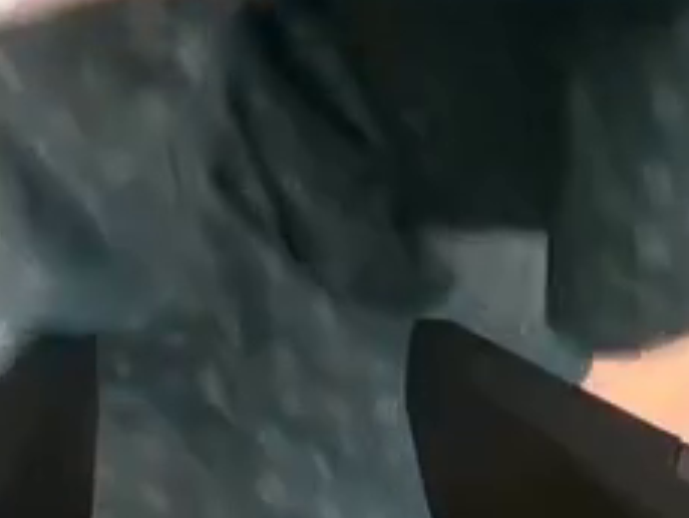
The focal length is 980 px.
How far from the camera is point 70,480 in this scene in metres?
0.09

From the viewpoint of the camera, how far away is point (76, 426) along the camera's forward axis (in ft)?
0.31

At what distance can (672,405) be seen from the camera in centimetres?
34.0

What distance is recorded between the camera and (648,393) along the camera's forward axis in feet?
1.13

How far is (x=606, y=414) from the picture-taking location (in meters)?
0.09

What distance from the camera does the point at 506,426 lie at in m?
0.09

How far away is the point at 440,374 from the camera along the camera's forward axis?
9.9cm

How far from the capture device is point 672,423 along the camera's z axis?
333 millimetres

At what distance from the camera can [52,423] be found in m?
0.08
